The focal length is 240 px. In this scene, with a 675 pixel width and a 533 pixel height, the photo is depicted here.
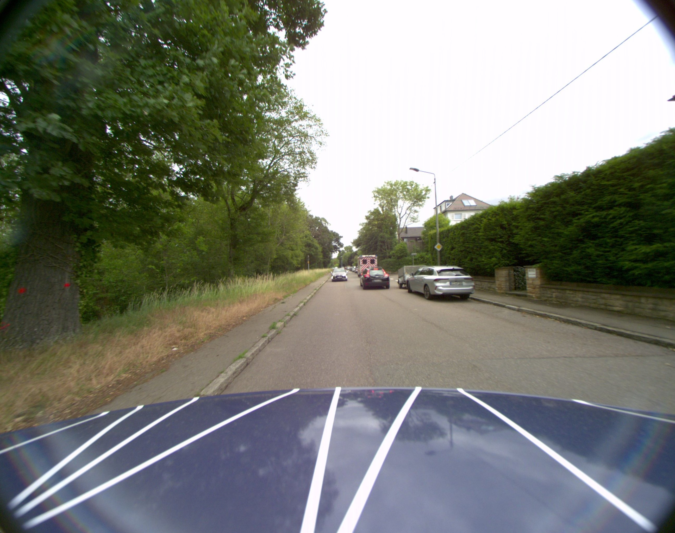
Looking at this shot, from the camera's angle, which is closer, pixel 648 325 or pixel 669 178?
pixel 669 178

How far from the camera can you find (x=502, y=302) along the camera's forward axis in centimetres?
922

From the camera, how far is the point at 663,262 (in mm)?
5409

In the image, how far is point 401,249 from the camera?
35905 millimetres

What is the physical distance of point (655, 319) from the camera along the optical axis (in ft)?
17.3

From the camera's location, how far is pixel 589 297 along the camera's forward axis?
21.9 ft

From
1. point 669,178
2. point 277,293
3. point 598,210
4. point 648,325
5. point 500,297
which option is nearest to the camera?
point 669,178

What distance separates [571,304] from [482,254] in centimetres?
441

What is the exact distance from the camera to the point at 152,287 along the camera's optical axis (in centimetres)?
1906

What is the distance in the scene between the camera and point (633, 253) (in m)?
5.42

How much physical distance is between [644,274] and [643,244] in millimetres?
764

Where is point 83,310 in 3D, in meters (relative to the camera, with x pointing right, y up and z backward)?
(-5.79, -0.93, -5.38)

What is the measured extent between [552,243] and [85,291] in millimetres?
12666

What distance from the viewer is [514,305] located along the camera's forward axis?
8527mm

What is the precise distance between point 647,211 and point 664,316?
2361 mm

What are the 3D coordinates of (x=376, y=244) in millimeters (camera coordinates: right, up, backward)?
(6884, 4505, -43475)

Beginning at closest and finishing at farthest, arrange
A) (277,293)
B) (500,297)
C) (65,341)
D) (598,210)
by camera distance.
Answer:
(65,341), (598,210), (500,297), (277,293)

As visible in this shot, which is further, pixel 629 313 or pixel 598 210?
pixel 598 210

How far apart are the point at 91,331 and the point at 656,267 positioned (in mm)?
12891

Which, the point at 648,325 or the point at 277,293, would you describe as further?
the point at 277,293

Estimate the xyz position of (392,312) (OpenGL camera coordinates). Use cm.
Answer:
(193, -154, -847)

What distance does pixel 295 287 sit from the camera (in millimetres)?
16139

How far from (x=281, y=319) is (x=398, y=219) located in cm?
3846
